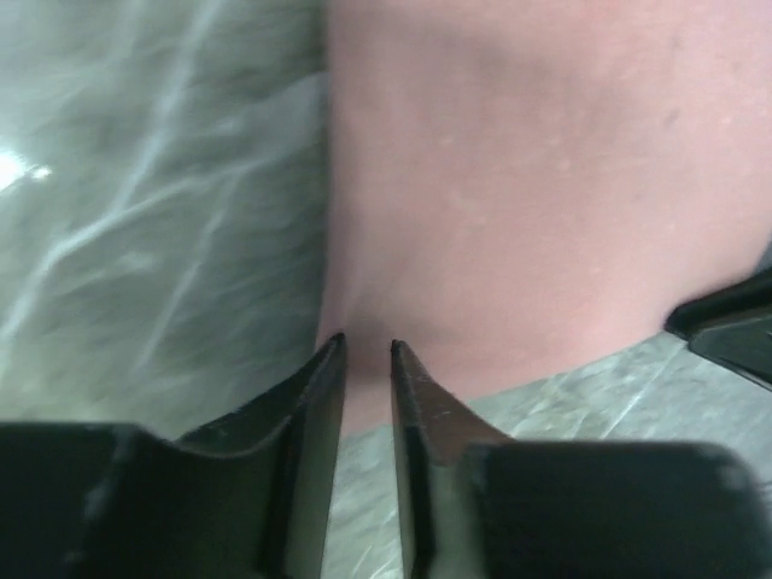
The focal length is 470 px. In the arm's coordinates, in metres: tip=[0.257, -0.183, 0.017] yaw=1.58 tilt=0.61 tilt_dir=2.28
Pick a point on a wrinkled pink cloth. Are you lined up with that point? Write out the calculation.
Wrinkled pink cloth: pixel (553, 165)
Going straight down, the gripper lands at: (353, 334)
Offset right in the picture ≈ 0.068 m
Offset up in the picture ≈ 0.050 m
Picture right, in the arm's axes = (cos(yaw), sin(yaw)) = (cos(1.58), sin(1.58)) = (-0.009, 1.000)
Picture up, in the arm's axes = (-sin(yaw), cos(yaw)) = (-1.000, -0.009)
Move = offset right × picture right + offset up × picture up = 0.068 × (-0.009, 1.000) + 0.050 × (-1.000, -0.009) = (-0.051, 0.068) m
Target = tip + move = (0.257, -0.183) + (-0.051, 0.068) = (0.206, -0.115) m
Distance to move = √((-0.051)² + 0.068²) = 0.085 m
Lined up (within 0.02 m)? 0.085 ≥ 0.02, so no
